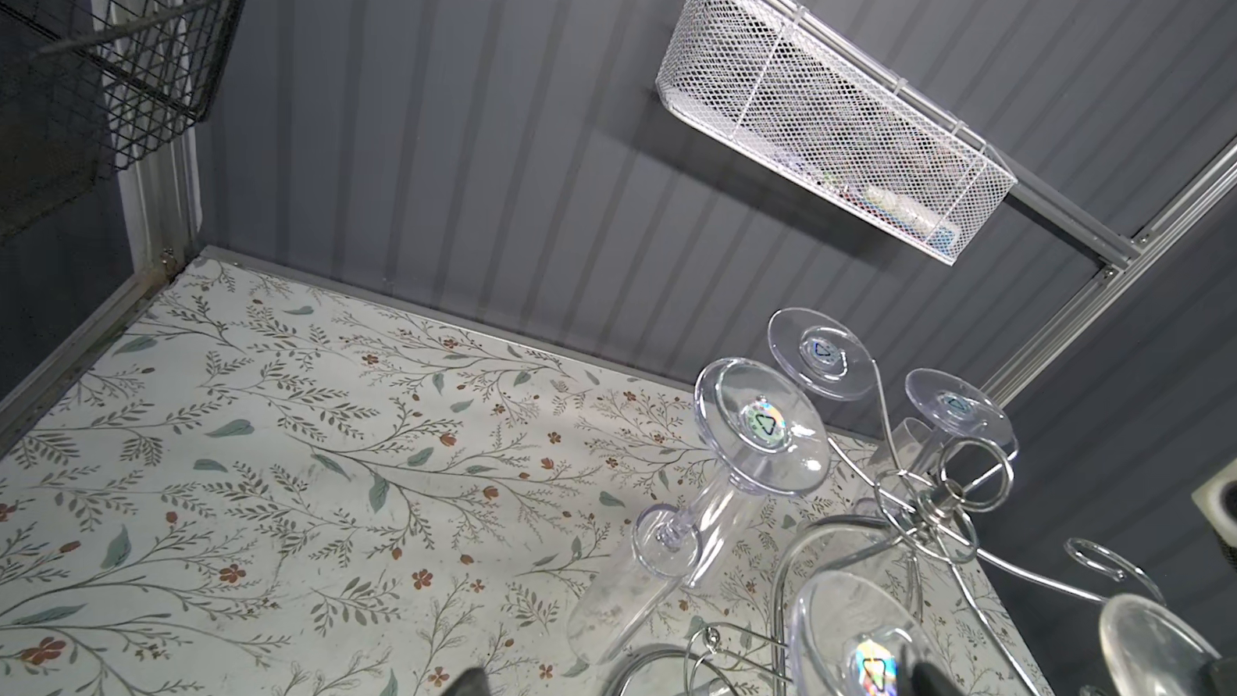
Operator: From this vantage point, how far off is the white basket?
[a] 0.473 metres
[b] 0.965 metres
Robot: [a] 0.473 metres
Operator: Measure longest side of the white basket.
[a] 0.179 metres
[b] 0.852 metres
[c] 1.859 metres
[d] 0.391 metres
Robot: [d] 0.391 metres
